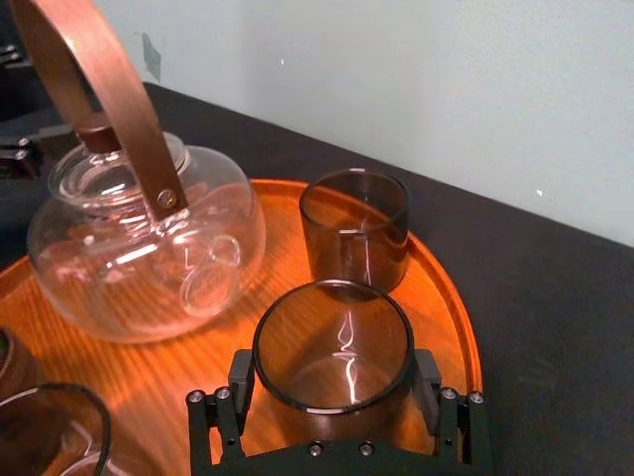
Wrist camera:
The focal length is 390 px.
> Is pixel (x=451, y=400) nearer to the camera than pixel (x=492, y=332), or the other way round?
pixel (x=451, y=400)
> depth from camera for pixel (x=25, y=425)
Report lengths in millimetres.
168
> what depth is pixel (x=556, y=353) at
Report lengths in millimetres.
214
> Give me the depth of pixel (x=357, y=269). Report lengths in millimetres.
240
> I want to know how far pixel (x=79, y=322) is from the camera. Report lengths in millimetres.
221
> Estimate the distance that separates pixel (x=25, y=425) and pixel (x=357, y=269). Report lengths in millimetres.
179
